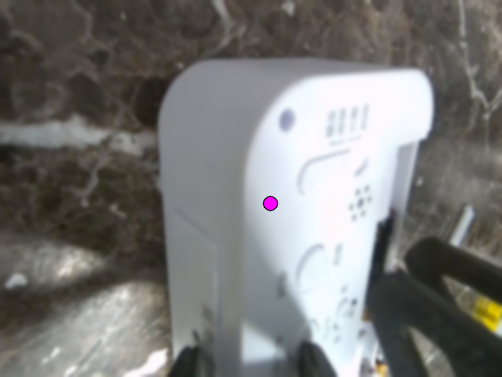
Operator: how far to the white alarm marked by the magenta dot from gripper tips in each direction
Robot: 5 millimeters to the right, 52 millimeters up, 4 millimeters back
